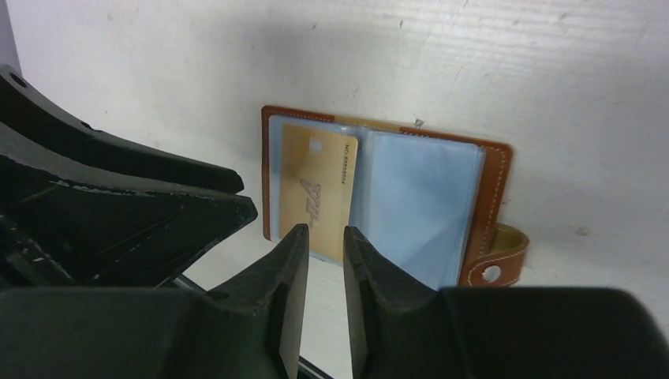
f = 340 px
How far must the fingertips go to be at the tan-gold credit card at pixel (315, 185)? Around 8.0 centimetres
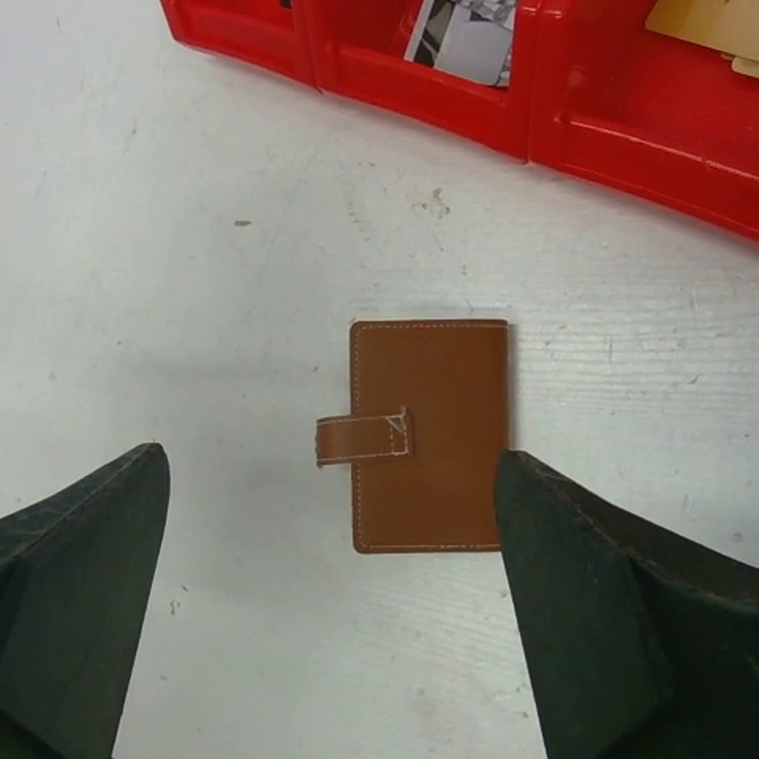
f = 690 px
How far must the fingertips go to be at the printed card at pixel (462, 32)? Around 26.9 centimetres
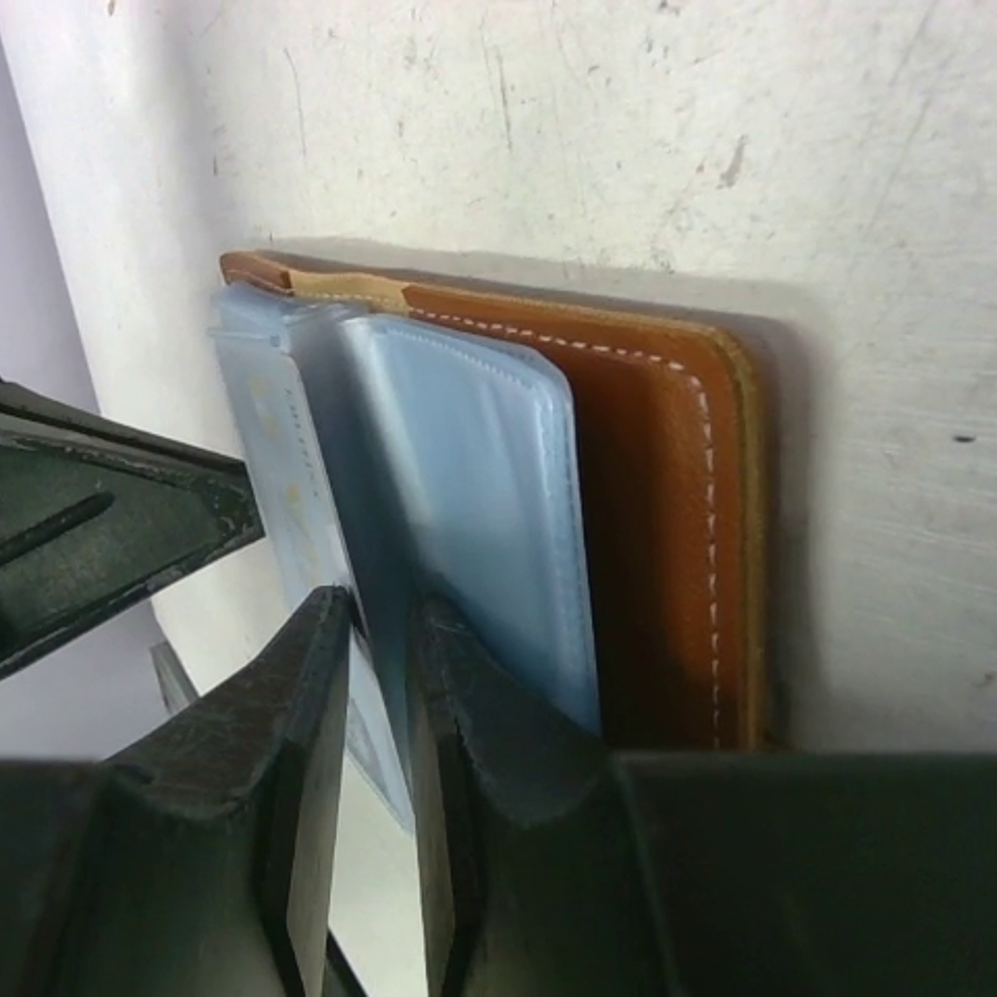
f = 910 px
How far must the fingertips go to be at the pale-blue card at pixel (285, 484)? Around 3.1 centimetres
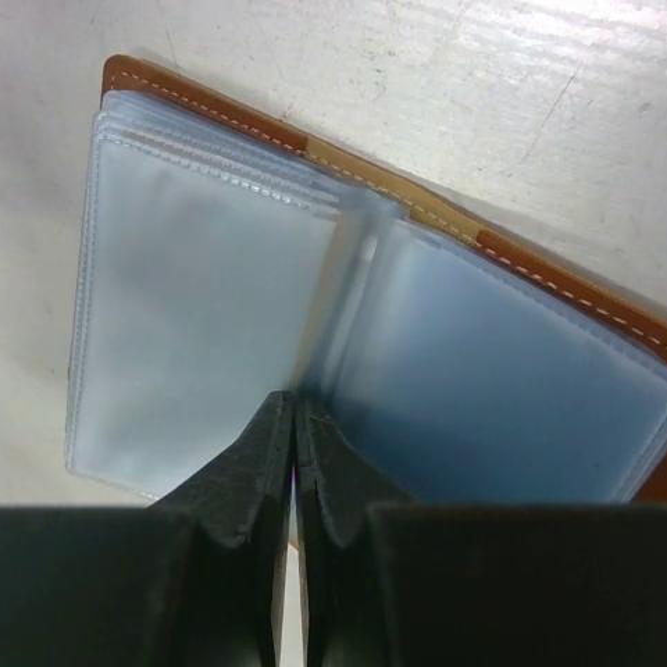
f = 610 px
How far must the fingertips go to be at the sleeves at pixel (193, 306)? Around 3.4 centimetres
